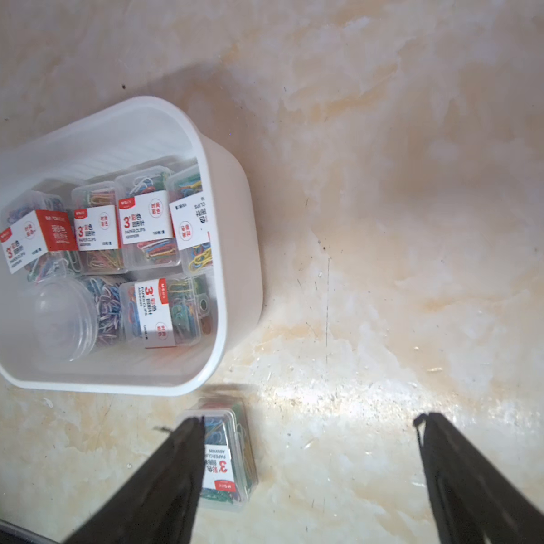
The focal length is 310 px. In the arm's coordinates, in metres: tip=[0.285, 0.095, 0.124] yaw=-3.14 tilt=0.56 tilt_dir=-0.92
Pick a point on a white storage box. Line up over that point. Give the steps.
White storage box: pixel (142, 131)
Going straight down, the gripper lands at: (373, 345)
Offset right in the image ~ -0.144 m
Offset up in the image ~ 0.131 m
Image right, in the arm's axes = (cos(yaw), sin(yaw)) = (cos(-3.14), sin(-3.14)) = (-1.000, -0.002)
Image up, in the arm's axes = (-sin(yaw), cos(yaw)) = (0.002, -1.000)
Move = offset right * image right + offset up * image up = -0.144 * (-1.000, -0.002) + 0.131 * (0.002, -1.000) = (0.144, -0.131) m
Goal = tip + move = (0.285, 0.095) + (0.144, -0.131) = (0.429, -0.036) m
Length of the move = sqrt(0.144**2 + (-0.131)**2) = 0.195 m
Lined up to begin with (within 0.02 m)? 0.195 >= 0.02, so no
